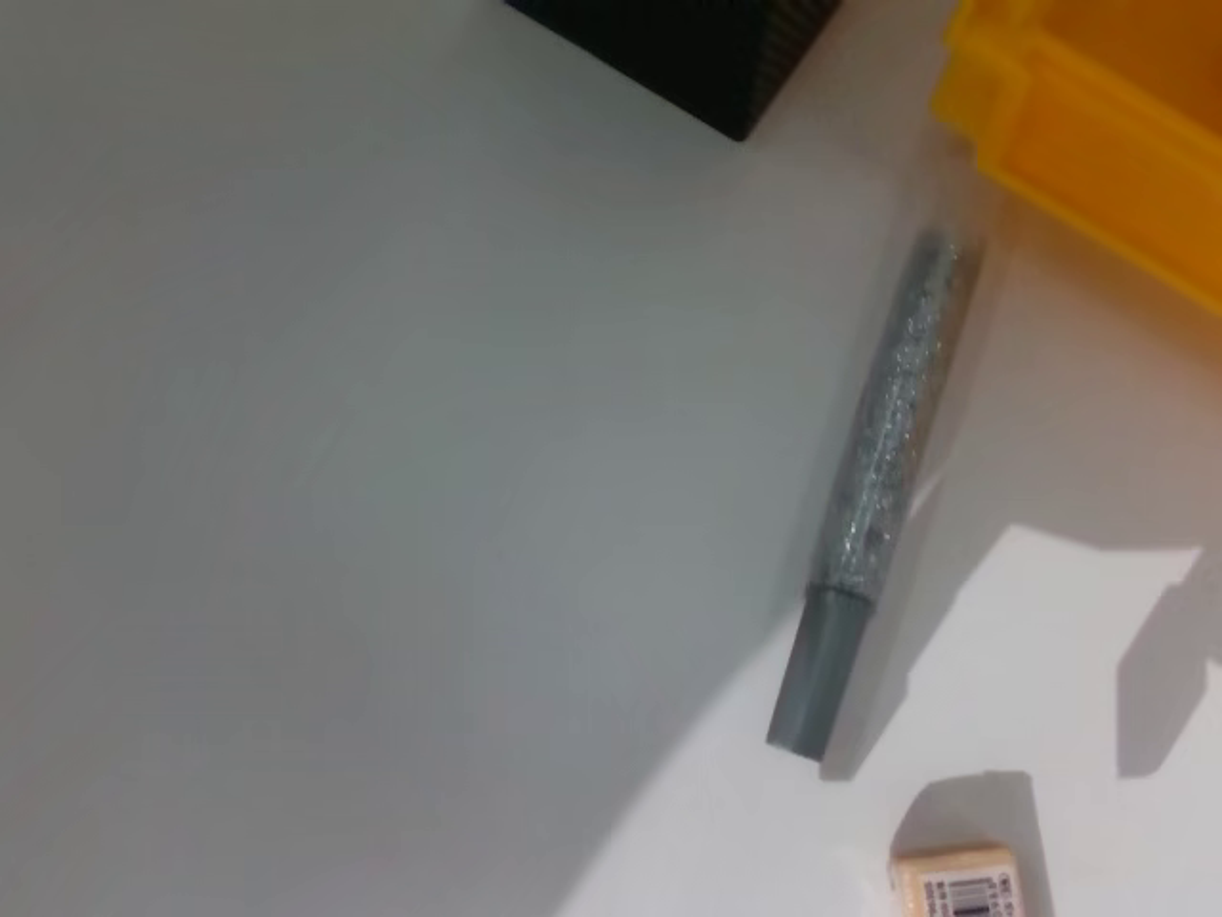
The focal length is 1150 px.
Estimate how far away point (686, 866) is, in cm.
22.4
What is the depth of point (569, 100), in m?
0.261
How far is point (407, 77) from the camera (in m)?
0.263
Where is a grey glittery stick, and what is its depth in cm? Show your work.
Location: (875, 482)
Edges: (795, 751), (951, 232)
Size in the image = √((951 - 795)² + (751 - 232)²) = 542 px
True size ≈ 11.4 cm
Depth = focal length · true size / size in the image = 1150 · 11.4 / 542 = 24.2 cm
